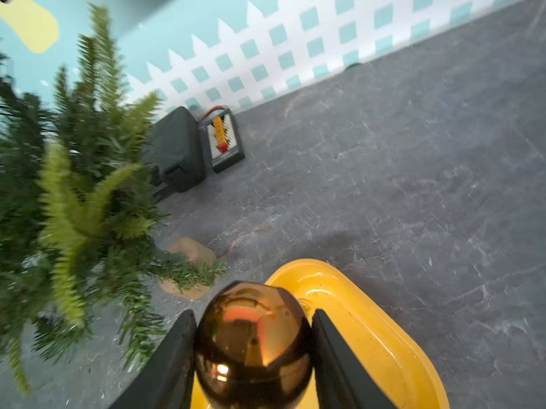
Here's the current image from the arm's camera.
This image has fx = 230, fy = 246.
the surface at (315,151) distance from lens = 0.39 m
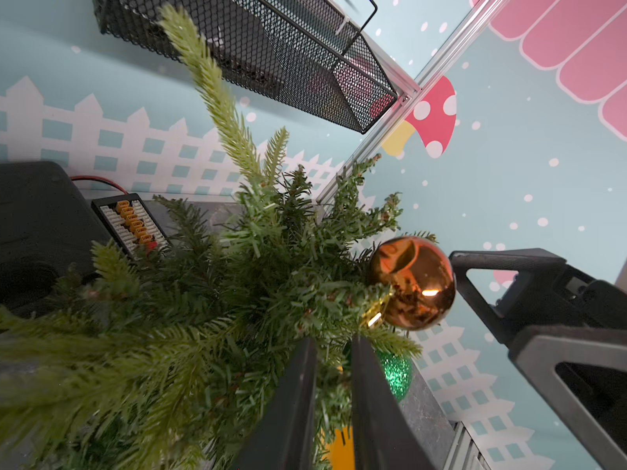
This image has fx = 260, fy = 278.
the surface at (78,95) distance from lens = 0.37 m
